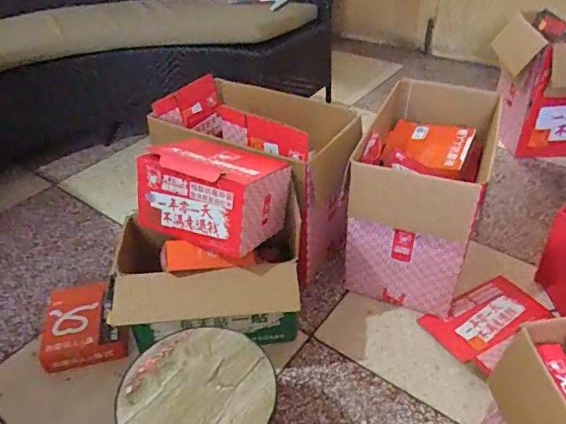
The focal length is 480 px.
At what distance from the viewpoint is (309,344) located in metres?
1.244

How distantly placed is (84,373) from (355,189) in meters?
0.802

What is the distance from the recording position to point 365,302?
134.7 cm

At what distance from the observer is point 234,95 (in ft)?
4.748

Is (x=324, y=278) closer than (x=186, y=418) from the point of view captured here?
No

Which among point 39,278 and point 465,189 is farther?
point 39,278

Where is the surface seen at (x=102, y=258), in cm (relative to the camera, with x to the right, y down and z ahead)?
(-55.5, 14.2, 146.8)

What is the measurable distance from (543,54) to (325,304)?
3.816 feet

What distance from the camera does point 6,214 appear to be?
61.96 inches

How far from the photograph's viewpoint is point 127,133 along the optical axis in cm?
197.7

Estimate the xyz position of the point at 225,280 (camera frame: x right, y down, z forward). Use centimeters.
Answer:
(-12.2, 14.6, 102.4)

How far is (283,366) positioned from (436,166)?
2.279ft

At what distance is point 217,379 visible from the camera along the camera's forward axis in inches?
33.95

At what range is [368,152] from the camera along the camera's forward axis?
4.056ft

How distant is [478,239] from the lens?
1566 mm

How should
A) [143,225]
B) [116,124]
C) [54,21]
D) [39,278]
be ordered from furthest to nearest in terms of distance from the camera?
[116,124] > [54,21] > [39,278] > [143,225]

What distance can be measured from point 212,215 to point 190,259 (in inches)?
4.58

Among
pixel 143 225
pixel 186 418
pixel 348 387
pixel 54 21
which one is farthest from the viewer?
pixel 54 21

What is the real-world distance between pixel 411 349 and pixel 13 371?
0.991 m

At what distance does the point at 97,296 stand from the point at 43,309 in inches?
6.50

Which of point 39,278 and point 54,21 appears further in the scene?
point 54,21

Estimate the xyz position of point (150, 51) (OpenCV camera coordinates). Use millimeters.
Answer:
(-461, -555, 1656)

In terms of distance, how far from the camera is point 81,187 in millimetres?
1699
